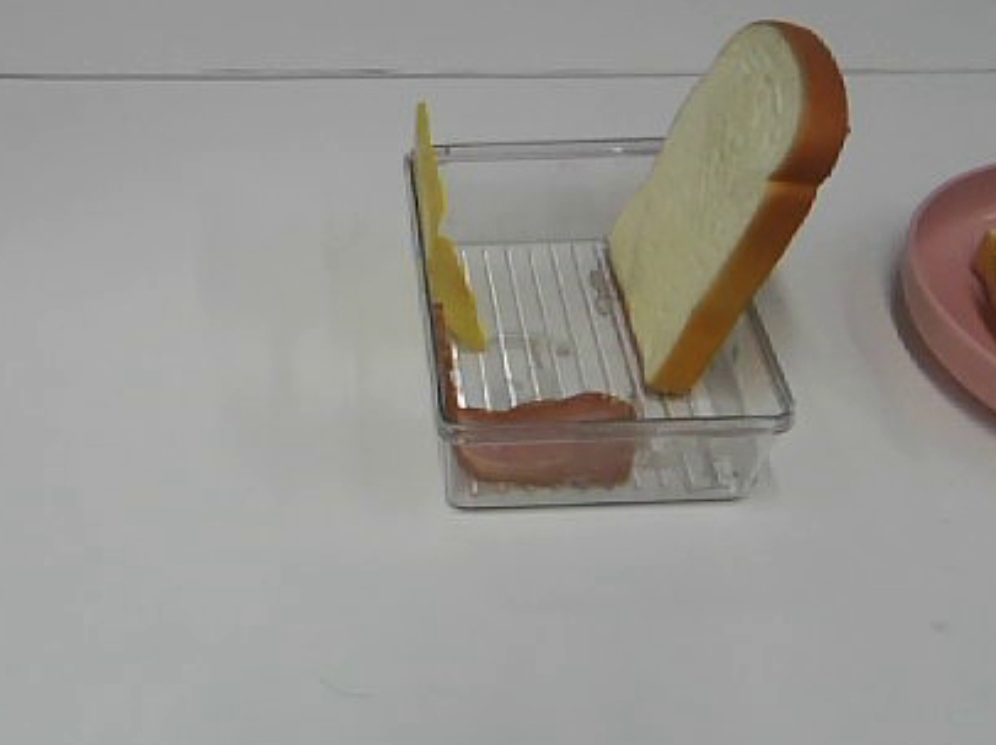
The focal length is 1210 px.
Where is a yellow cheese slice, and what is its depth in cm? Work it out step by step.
Pixel: (443, 266)
Edge pixels: (415, 148), (468, 348)
Size in the image = sqrt((468 - 415)^2 + (348 - 148)^2) = 207 px
True size ≈ 9.0 cm
Distance from the camera = focal length * true size / size in the image = 1210 * 9.0 / 207 = 52.6 cm
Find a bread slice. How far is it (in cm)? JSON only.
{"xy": [756, 136], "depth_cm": 46.5}
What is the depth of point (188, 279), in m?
0.57
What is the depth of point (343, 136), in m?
0.65
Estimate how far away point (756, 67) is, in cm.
47.4
